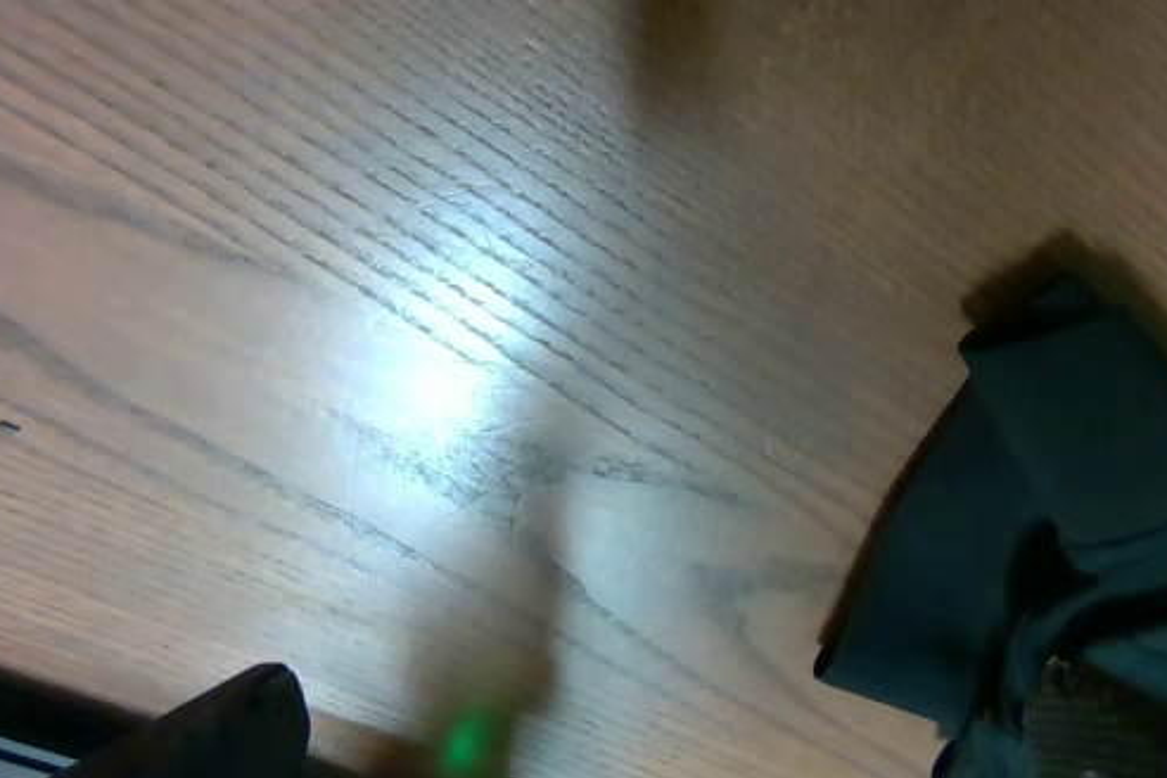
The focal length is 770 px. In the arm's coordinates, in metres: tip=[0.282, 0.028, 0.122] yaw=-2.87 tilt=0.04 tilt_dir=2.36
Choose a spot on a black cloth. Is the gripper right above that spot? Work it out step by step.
Black cloth: at (1092, 525)
Spot straight below the gripper: (655, 320)
Offset right in the image ≈ 0.116 m
Offset up in the image ≈ -0.043 m
Image right, in the arm's axes = (cos(yaw), sin(yaw)) = (cos(-2.87), sin(-2.87)) = (-0.963, -0.268)
Image up, in the arm's axes = (-sin(yaw), cos(yaw)) = (0.268, -0.963)
Move = offset right × image right + offset up × image up = 0.116 × (-0.963, -0.268) + (-0.043) × (0.268, -0.963) = (-0.123, 0.010) m
New position = tip + move = (0.282, 0.028) + (-0.123, 0.010) = (0.159, 0.038) m
Length of the move = √((-0.123)² + 0.010²) = 0.123 m
Lined up (within 0.02 m)? 0.123 ≥ 0.02, so no
